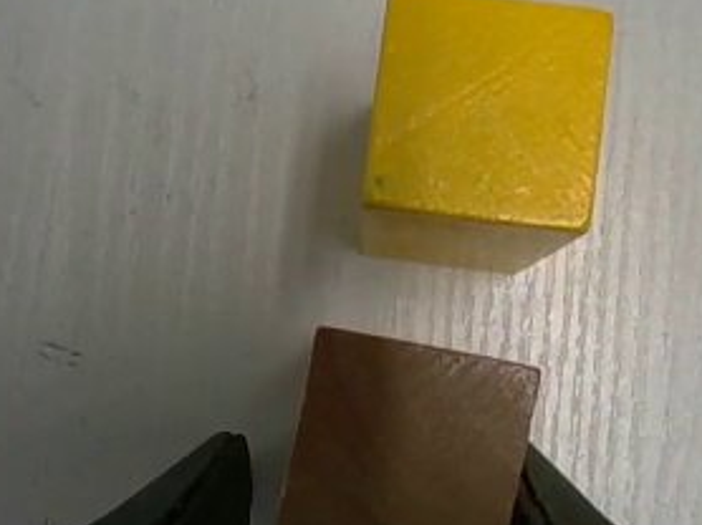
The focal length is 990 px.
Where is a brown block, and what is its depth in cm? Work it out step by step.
Position in the image: (415, 430)
Opposite edges: (296, 437), (519, 481)
Span in pixels = sqrt((519 - 296)**2 + (481 - 437)**2) = 227 px
Real span ~ 2.4 cm
Depth = focal length * real span / span in pixels = 990 * 2.4 / 227 = 10.5 cm
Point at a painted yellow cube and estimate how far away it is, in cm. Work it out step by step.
Position in the image: (493, 84)
Opposite edges: (372, 117), (599, 147)
Span in pixels = sqrt((599 - 372)**2 + (147 - 117)**2) = 229 px
Real span ~ 2.4 cm
Depth = focal length * real span / span in pixels = 990 * 2.4 / 229 = 10.4 cm
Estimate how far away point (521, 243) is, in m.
0.119
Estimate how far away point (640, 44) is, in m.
0.156
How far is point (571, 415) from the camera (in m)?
0.155
